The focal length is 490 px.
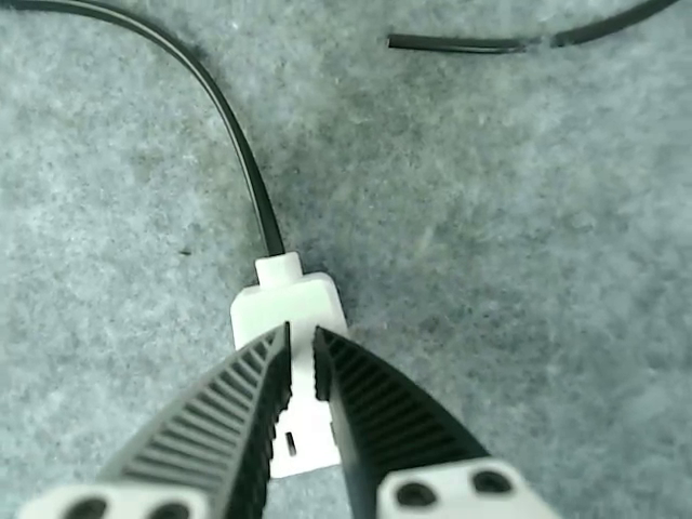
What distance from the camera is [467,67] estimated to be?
12.4 centimetres

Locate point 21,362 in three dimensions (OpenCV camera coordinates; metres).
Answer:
(-0.095, 0.030, 0.144)

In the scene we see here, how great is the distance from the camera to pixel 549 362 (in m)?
0.136

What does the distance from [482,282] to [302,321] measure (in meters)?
0.050

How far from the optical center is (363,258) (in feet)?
0.437

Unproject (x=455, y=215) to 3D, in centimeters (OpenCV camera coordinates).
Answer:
(2.9, -1.2, 13.0)

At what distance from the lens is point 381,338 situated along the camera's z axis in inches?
5.39

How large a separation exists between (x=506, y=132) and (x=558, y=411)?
0.258ft

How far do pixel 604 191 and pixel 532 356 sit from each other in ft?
0.156

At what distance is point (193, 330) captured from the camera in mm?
139

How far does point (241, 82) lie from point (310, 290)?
2.23 inches

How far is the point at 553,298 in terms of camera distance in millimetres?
132

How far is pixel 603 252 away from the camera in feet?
0.426

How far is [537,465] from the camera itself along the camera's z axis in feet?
0.464

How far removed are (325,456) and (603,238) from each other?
0.302 feet

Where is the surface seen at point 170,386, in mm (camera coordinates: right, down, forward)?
(-51, 37, 143)

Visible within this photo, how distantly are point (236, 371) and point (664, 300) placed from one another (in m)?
0.112

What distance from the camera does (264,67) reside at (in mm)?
126
